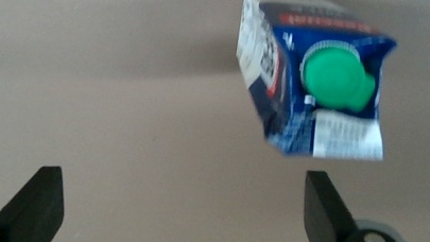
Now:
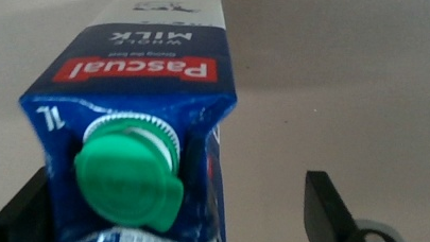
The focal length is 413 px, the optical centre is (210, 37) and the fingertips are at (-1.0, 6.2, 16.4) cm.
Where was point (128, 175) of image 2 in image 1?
[341, 74]
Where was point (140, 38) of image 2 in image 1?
[312, 13]
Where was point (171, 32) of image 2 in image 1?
[326, 10]
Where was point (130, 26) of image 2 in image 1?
[296, 4]
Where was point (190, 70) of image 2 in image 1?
[360, 27]
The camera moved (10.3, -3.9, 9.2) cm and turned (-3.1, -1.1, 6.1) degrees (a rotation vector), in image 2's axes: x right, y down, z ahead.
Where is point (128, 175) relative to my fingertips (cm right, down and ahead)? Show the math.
Match in image 1: (341, 74)
Lens distortion: small
With the camera's turn undone = (341, 74) rotated by (3.1, 1.1, -6.1) degrees = (351, 37)
Parallax in x = 351 − 128 = 223 px
Pixels from centre = 351 − 210 = 141 px
Depth = (focal length × move right − pixels from centre × move ahead) ÷ parallax = (413 × 10.3 − 141 × 9.2) ÷ 223 = (4253.9 − 1297.2) ÷ 223 = 2956.7 ÷ 223 = 13.3 cm
Right of the camera = (x − centre x) × depth ÷ focal length = (128 − 210) × 13.3 ÷ 413 = -2.6 cm
Down from the camera = (y − centre y) × depth ÷ focal length = (175 − 37) × 13.3 ÷ 413 = 4.4 cm
Offset = (right, down, depth) − fingertips = (-2.6, 4.4, 13.3) − (-1.0, 6.2, 16.4) = (-1.6, -1.8, -3.1) cm
Between the fingers? no
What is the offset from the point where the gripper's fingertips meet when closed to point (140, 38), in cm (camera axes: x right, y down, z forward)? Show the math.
Match in image 1: (312, 13)
Lens distortion: small
With the camera's turn undone = (312, 13) rotated by (3.1, 1.1, -6.1) degrees = (317, -21)
Parallax in x = 317 − 140 = 177 px
Pixels from centre = 317 − 210 = 107 px
Depth = (focal length × move right − pixels from centre × move ahead) ÷ parallax = (413 × 10.3 − 107 × 9.2) ÷ 177 = (4253.9 − 984.4) ÷ 177 = 3269.5 ÷ 177 = 18.5 cm
Right of the camera = (x − centre x) × depth ÷ focal length = (140 − 210) × 18.5 ÷ 413 = -3.1 cm
Down from the camera = (y − centre y) × depth ÷ focal length = (38 − 37) × 18.5 ÷ 413 = 0.0 cm
Offset = (right, down, depth) − fingertips = (-3.1, 0.0, 18.5) − (-1.0, 6.2, 16.4) = (-2.1, -6.2, 2.1) cm
Between the fingers? no
